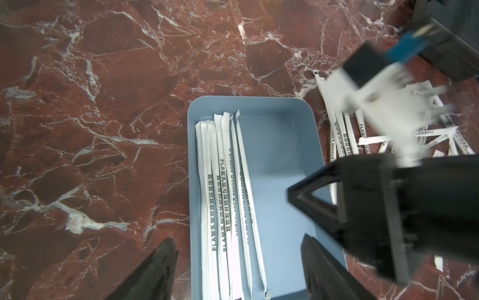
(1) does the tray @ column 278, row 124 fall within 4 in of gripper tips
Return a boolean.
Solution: false
